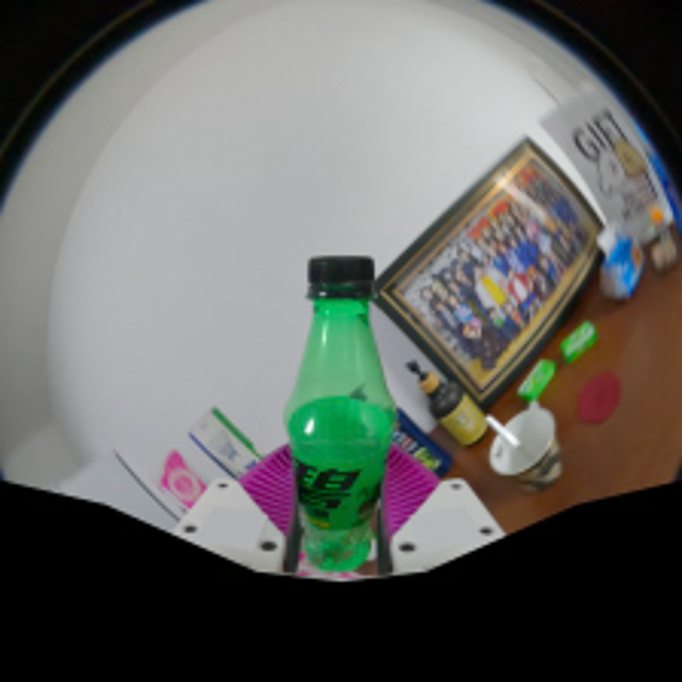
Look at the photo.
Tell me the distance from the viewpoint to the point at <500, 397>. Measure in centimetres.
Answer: That's 47.3 centimetres.
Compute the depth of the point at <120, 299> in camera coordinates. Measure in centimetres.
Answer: I'd estimate 63.7 centimetres.
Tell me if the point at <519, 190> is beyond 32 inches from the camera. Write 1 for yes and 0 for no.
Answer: 0
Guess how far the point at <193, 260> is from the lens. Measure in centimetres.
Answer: 58.8 centimetres.
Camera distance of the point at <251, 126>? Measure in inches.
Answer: The camera is 19.8 inches from the point at <251, 126>.
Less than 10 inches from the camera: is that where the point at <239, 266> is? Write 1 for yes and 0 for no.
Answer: 0
